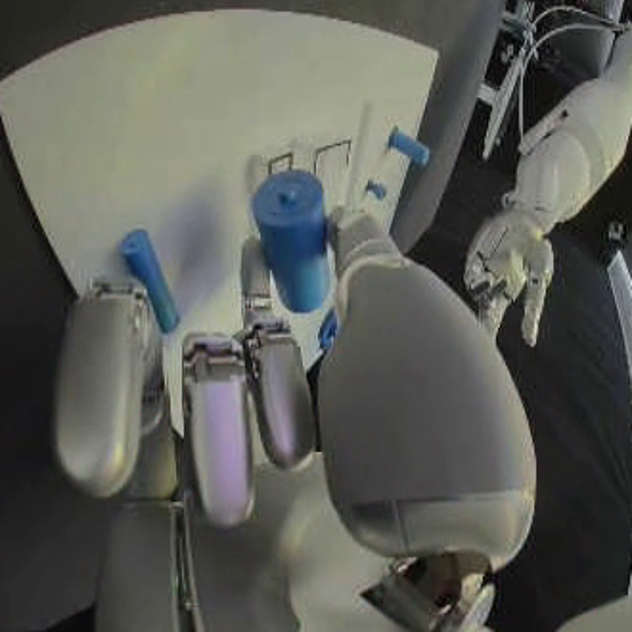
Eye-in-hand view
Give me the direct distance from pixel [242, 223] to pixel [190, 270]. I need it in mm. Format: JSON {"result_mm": 40}
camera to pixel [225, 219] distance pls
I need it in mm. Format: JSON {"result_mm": 142}
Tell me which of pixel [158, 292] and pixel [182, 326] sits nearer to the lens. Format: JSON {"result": "pixel [158, 292]"}
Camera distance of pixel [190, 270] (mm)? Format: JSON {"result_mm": 140}
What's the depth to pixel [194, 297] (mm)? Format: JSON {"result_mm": 152}
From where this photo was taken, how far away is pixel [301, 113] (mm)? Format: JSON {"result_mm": 144}
